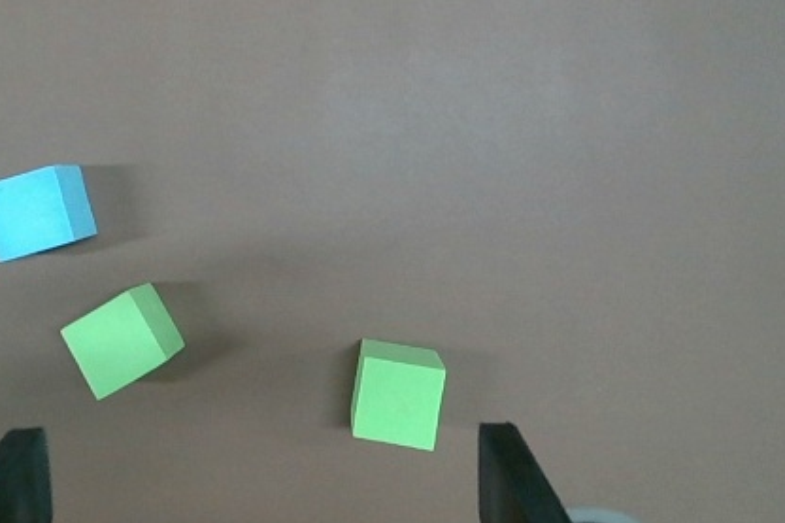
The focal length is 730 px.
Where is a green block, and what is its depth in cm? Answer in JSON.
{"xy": [127, 337], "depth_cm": 52.8}
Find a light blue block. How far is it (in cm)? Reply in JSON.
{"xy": [38, 212], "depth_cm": 53.2}
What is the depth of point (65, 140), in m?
0.597
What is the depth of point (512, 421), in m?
0.585
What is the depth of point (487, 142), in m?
0.586
